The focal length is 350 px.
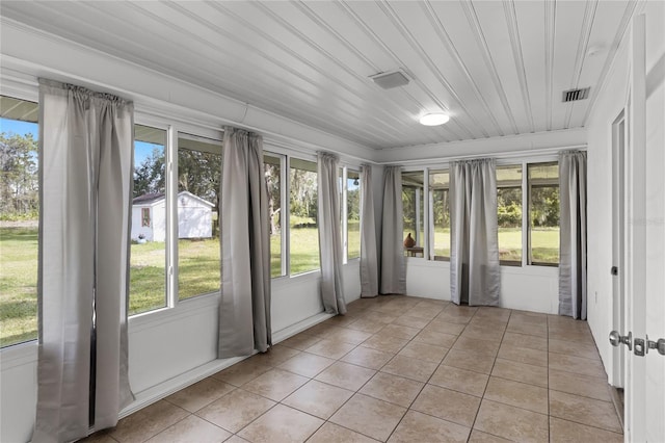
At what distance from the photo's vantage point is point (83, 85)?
225cm

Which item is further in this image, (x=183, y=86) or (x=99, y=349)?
(x=183, y=86)

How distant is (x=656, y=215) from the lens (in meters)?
1.46

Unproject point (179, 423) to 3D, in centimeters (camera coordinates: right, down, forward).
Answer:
(-105, 138, 236)

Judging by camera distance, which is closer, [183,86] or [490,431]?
[490,431]

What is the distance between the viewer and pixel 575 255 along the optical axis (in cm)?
457

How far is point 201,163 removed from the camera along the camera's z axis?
324 centimetres

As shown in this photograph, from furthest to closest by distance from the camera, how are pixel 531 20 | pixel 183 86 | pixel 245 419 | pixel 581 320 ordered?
pixel 581 320 > pixel 183 86 > pixel 245 419 > pixel 531 20

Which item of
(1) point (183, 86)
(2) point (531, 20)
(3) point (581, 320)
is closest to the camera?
(2) point (531, 20)

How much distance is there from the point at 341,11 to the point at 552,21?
49.2 inches

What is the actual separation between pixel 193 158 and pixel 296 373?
2.16 meters

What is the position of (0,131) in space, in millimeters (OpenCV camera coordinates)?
(-2010, -544, 2092)

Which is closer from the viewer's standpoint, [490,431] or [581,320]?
[490,431]

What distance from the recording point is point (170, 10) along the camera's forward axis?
73.6 inches

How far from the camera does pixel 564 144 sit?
470 centimetres

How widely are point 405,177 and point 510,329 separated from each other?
2.90 m

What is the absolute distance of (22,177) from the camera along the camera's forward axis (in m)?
2.18

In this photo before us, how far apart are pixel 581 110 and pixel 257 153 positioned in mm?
3596

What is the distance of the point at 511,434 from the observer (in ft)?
7.29

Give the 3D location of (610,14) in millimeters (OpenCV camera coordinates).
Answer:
(1573, -1173, 1956)

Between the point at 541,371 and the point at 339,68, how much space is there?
10.3 feet

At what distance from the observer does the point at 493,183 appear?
511 centimetres

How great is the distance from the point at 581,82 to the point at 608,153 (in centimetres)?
68
